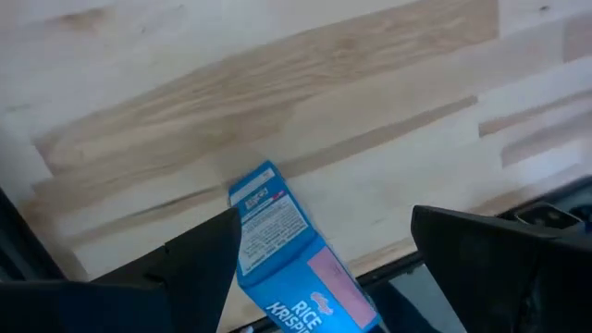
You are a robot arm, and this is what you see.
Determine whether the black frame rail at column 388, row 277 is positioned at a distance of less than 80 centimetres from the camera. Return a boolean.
True

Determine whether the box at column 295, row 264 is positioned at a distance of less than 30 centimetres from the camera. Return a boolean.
True

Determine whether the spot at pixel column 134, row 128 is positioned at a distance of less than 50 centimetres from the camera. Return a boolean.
True

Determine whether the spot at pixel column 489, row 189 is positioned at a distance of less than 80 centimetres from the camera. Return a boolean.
True

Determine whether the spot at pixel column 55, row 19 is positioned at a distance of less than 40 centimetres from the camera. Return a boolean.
True

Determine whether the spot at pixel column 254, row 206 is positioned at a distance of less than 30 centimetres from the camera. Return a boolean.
True

